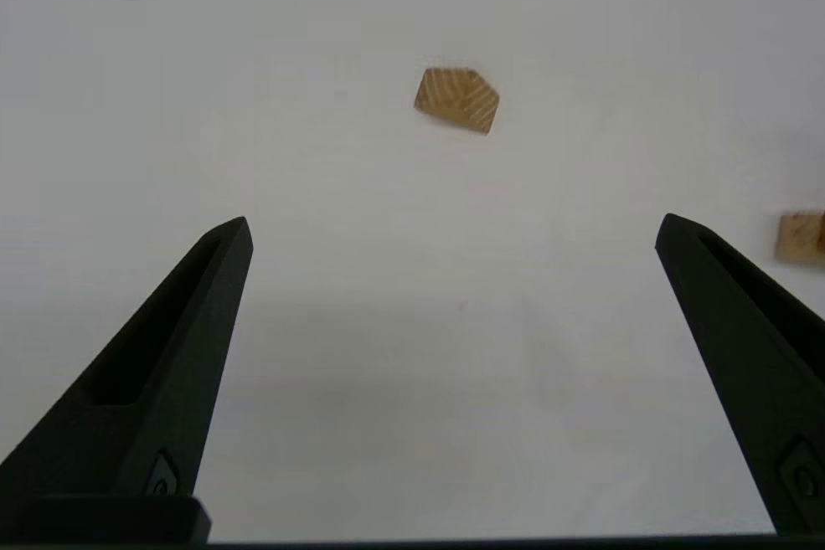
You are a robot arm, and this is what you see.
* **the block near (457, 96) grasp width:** 0.031 m
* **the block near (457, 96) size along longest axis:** 0.047 m
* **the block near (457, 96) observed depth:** 0.312 m
